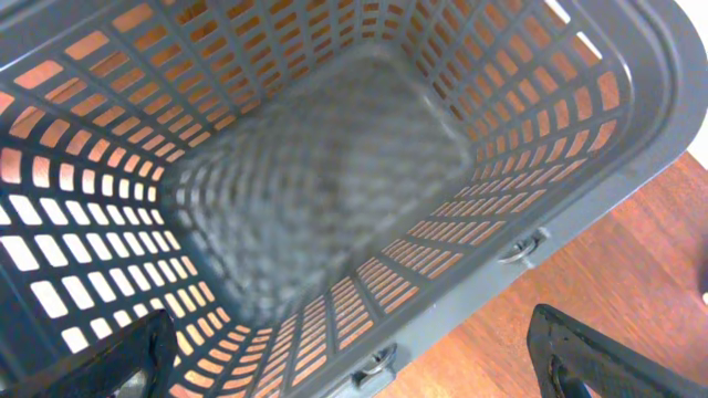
- Measure the spot at pixel (350, 159) to the spot at pixel (32, 322), straight line.
1. 8 centimeters
2. 33 centimeters
3. 17 centimeters
- 2. 33 centimeters
- What's the straight distance from the spot at pixel (419, 365) over to the spot at pixel (415, 268)?
1. 17 centimeters
2. 34 centimeters
3. 24 centimeters
4. 48 centimeters
- 3. 24 centimeters
- Which object has the greater depth, the spot at pixel (415, 268) or the spot at pixel (419, 365)?
1. the spot at pixel (415, 268)
2. the spot at pixel (419, 365)
- 2. the spot at pixel (419, 365)
- which one is more distant the spot at pixel (124, 168) or the spot at pixel (350, 159)
1. the spot at pixel (124, 168)
2. the spot at pixel (350, 159)
- 2. the spot at pixel (350, 159)
- Which is farther out, the spot at pixel (32, 322) or the spot at pixel (637, 206)?
1. the spot at pixel (32, 322)
2. the spot at pixel (637, 206)
- 2. the spot at pixel (637, 206)
- If I drew a straight line from the spot at pixel (124, 168) to the spot at pixel (509, 61), how long would it be?
1. 40 centimeters
2. 79 centimeters
- 1. 40 centimeters
